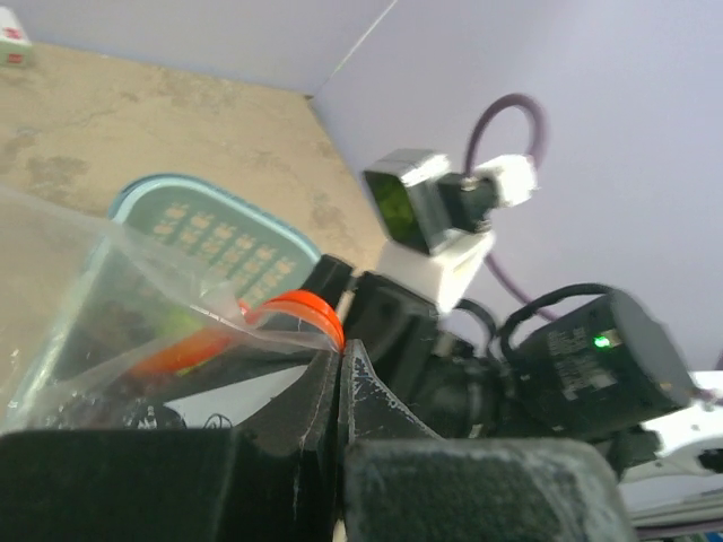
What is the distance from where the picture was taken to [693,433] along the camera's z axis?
0.280 meters

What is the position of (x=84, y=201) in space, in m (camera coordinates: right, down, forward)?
(-0.308, -0.080, 0.473)

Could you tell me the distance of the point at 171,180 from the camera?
1.132ft

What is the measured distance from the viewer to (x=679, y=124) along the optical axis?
627mm

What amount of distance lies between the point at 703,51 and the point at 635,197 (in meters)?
0.207

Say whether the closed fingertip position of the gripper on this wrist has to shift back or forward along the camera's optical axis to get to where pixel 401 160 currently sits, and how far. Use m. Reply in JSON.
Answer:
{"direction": "forward", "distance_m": 0.049}

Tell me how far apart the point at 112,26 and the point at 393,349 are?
2.107ft

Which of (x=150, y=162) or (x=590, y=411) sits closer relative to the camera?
(x=590, y=411)

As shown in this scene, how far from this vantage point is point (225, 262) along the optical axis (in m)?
0.424

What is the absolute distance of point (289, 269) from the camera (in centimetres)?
42.9

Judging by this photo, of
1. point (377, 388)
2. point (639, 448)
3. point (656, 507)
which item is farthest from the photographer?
point (656, 507)

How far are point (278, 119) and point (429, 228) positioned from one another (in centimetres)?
70.5

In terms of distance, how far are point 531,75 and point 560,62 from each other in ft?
0.153

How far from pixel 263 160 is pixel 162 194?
0.398 m

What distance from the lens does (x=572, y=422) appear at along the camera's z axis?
0.631 feet

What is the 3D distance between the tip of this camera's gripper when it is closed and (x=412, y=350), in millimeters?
30

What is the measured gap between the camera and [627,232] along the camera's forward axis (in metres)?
0.687

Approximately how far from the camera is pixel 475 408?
0.204m

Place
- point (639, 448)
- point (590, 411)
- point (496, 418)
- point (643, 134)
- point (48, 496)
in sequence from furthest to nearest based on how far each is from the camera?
point (643, 134) → point (639, 448) → point (496, 418) → point (590, 411) → point (48, 496)

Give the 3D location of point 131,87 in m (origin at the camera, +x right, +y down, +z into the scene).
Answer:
(-0.326, -0.259, 0.601)

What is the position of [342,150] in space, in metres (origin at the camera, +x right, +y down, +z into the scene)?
(-0.053, -0.269, 0.952)

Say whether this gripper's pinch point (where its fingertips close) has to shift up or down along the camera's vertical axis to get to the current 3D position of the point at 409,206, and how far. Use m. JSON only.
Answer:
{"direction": "up", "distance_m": 0.054}

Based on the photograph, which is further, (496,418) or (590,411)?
(496,418)

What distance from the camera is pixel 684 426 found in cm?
28.0

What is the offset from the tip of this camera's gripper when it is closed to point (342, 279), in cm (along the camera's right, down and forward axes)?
(-0.3, -2.3, 6.2)

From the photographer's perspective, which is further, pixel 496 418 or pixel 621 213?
pixel 621 213

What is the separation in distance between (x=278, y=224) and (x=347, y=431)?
349mm
